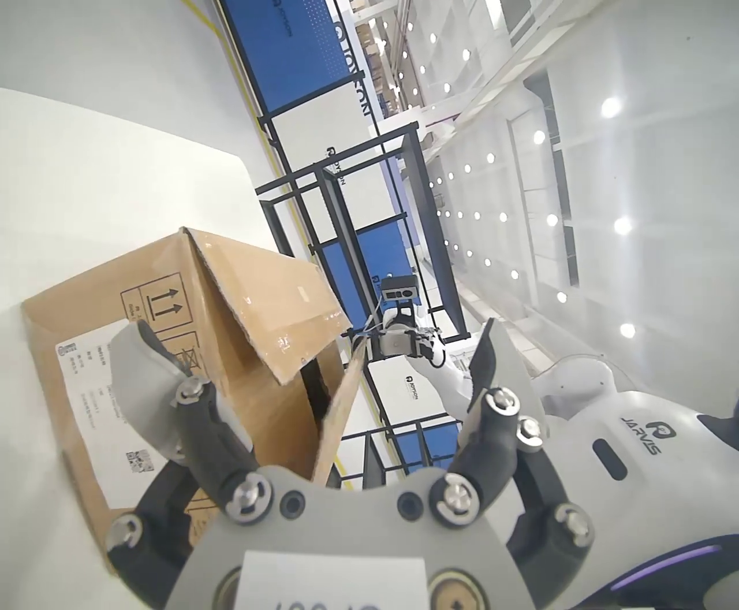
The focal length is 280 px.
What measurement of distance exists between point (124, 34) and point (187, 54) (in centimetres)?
63.1

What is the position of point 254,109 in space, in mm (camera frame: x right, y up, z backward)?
(-979, 1982, -2647)

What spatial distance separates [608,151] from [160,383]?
248.25 inches

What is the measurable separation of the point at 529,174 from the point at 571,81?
1638 millimetres

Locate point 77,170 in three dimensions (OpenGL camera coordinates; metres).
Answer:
(-0.284, 0.144, -0.261)

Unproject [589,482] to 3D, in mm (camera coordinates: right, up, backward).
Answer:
(340, -249, -371)

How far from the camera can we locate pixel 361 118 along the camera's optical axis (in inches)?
103.45

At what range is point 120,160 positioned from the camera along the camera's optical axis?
1.053 feet

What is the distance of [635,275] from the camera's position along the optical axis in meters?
4.21

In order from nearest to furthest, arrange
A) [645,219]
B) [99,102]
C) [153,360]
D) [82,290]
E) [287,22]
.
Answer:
[153,360] < [82,290] < [99,102] < [287,22] < [645,219]

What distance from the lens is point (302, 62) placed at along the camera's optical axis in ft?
8.14

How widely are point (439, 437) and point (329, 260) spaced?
2313mm

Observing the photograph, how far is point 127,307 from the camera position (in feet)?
0.56

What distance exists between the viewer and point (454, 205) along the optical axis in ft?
26.52

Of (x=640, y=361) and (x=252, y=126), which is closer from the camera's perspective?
(x=252, y=126)

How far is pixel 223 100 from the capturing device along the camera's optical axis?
2.06 m

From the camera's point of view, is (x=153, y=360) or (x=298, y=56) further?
(x=298, y=56)

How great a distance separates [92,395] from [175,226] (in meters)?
0.28

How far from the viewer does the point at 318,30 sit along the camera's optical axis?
7.805 feet

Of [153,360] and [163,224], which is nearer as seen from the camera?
[153,360]

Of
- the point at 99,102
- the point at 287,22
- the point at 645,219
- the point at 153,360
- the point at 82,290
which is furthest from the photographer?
the point at 645,219

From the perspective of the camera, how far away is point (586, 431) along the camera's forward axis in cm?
42.4

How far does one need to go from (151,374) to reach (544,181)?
22.667 ft
